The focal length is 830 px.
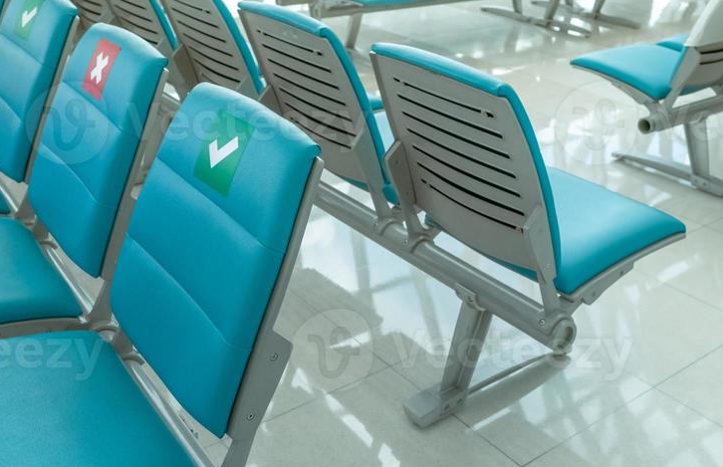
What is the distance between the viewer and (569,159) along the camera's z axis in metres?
3.28

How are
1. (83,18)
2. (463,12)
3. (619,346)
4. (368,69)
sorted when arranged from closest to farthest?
(619,346)
(83,18)
(368,69)
(463,12)

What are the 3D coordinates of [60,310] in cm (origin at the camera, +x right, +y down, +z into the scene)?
(-52, 13, 151)

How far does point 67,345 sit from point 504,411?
3.26 feet

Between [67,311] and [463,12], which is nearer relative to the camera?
[67,311]

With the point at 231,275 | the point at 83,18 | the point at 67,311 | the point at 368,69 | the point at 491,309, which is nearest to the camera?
the point at 231,275

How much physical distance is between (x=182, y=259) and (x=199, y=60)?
5.33 feet

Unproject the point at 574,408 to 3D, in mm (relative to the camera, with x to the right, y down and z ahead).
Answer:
(497, 404, 1932)

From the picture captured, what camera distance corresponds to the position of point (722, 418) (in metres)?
1.88

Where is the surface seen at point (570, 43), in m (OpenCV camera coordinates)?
(1.34, -1.22, 5.12)

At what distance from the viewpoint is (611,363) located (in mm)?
2079

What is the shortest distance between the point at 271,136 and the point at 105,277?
0.57 metres

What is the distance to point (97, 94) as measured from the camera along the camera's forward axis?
4.97 feet

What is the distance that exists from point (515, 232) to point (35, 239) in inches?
39.6

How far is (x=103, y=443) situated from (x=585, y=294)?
958mm

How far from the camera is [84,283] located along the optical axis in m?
2.45

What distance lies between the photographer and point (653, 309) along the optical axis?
2.31m

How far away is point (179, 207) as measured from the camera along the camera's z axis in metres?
1.25

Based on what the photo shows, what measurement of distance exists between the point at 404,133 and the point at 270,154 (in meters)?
0.81

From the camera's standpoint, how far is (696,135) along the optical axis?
3.03 meters

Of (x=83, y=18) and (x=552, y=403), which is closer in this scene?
(x=552, y=403)

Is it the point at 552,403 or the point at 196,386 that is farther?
the point at 552,403

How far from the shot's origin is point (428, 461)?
1778 mm
